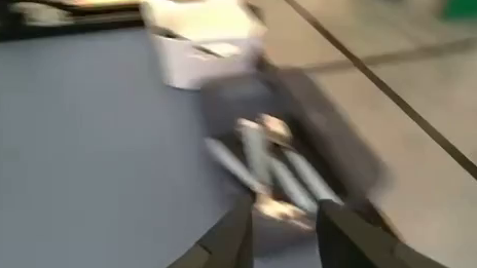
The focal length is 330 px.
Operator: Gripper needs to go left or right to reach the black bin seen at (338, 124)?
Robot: right
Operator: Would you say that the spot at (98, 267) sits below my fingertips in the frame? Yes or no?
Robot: Yes
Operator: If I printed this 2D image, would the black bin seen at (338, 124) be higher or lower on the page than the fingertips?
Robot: Higher
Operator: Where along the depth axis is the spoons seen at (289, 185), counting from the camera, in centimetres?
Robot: 37.2
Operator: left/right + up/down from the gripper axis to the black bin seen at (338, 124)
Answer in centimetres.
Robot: 8.5 right; 2.9 down
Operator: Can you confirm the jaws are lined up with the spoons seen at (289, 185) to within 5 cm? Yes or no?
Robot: No
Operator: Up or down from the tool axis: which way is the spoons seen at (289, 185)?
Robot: down
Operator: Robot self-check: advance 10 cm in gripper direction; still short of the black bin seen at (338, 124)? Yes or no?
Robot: Yes
